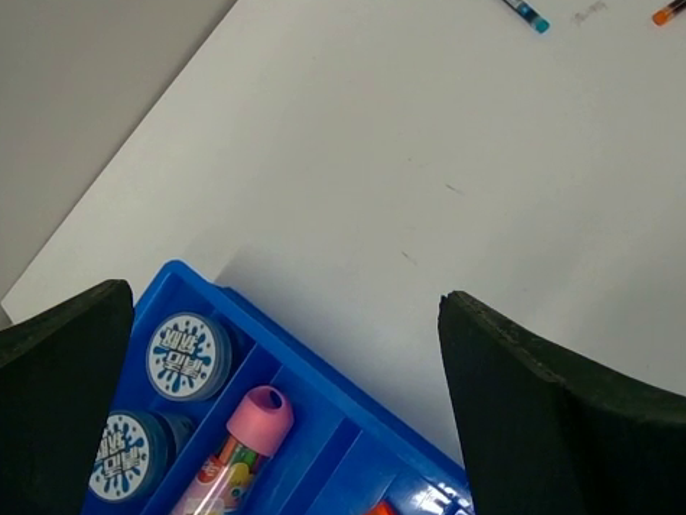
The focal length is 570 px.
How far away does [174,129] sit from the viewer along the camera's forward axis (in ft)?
1.842

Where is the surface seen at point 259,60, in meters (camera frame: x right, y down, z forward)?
(-0.083, -0.194, 0.547)

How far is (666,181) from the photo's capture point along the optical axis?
40.2 centimetres

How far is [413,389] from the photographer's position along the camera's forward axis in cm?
42.2

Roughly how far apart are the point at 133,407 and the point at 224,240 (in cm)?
16.0

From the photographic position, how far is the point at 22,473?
0.307ft

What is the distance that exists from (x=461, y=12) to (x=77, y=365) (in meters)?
0.466

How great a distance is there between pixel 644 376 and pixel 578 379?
0.333m

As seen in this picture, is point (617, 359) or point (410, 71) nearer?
point (617, 359)

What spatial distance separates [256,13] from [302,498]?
451 mm

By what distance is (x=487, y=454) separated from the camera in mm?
114

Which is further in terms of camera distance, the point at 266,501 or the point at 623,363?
the point at 266,501

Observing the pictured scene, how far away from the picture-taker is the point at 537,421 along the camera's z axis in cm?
9.0

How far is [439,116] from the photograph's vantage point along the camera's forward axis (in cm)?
46.9

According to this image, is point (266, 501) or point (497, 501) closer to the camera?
point (497, 501)

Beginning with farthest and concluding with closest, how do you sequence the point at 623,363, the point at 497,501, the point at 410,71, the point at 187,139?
the point at 187,139 > the point at 410,71 > the point at 623,363 > the point at 497,501

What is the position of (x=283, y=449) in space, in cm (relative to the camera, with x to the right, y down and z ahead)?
(-4.6, 14.5, 43.3)

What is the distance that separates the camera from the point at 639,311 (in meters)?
0.388

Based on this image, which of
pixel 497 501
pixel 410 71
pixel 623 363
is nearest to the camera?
pixel 497 501

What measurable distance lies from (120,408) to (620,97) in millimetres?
447

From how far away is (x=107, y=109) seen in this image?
54.2 cm

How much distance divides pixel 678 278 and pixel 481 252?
0.126m

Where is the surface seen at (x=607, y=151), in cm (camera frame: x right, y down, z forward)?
(19.1, -7.7, 42.0)
